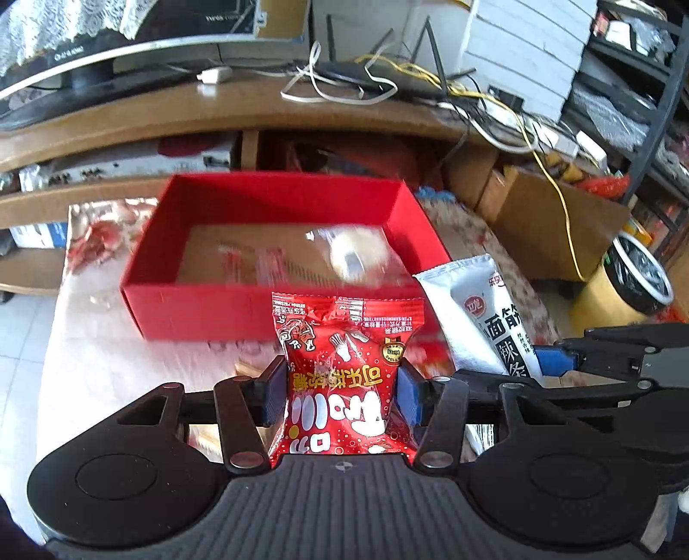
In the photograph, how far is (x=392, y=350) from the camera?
138 mm

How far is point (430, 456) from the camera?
6.1 cm

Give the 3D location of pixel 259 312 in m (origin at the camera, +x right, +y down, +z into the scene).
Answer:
(-0.064, 0.017, 0.240)

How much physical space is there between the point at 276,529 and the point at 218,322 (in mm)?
218

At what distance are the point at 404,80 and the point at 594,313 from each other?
745 mm

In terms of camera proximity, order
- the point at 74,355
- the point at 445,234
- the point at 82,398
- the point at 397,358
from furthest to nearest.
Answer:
the point at 445,234 → the point at 74,355 → the point at 82,398 → the point at 397,358

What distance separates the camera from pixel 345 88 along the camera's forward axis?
46.3 cm

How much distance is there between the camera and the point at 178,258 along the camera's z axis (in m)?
0.316

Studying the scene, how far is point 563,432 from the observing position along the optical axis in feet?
0.198

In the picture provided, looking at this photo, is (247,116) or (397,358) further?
(247,116)

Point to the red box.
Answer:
(275,241)

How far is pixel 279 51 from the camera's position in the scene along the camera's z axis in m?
0.595

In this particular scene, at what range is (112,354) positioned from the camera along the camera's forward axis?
228 mm

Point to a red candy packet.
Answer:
(344, 379)

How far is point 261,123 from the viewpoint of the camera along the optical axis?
1.086ft

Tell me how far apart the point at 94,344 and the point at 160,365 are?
3.00 inches

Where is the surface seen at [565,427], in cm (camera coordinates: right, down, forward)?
(5.6, 3.5, 6.2)

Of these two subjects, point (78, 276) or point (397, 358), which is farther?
point (78, 276)

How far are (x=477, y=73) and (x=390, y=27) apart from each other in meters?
0.242
